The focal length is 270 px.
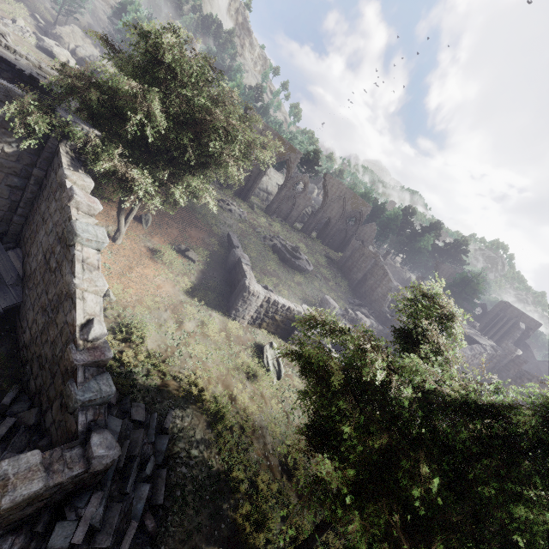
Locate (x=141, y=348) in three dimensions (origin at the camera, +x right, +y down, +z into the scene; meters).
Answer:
(-5.60, 3.12, 11.53)

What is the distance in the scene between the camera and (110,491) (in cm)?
703

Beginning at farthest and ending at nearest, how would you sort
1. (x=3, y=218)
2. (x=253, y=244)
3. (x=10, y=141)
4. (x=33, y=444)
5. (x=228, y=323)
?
(x=253, y=244), (x=228, y=323), (x=3, y=218), (x=10, y=141), (x=33, y=444)

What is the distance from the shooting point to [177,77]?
10250mm

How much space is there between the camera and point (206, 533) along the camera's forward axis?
8.01 metres

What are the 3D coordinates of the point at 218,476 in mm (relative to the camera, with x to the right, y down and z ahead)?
(-1927, 6928, 9414)

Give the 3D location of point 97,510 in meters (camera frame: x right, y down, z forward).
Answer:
(-4.18, 5.58, 6.48)

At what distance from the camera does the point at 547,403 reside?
5.01 meters

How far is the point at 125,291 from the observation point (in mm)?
13117

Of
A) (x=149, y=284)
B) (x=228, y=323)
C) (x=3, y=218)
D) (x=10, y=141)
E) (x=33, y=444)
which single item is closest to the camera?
(x=33, y=444)

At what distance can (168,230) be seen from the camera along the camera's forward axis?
1959 centimetres

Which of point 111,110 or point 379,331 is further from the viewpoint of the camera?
point 379,331

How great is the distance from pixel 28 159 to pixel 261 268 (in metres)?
17.4

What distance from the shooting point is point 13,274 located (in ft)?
30.8

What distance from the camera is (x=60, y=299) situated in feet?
24.7

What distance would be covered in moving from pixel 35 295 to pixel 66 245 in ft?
7.38

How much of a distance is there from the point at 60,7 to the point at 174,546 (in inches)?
2631

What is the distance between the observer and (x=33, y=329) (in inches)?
324

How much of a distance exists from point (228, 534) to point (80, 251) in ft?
31.0

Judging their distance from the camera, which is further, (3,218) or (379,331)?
(379,331)

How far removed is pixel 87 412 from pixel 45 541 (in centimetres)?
258

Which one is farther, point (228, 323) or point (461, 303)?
point (461, 303)

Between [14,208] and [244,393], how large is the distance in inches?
468
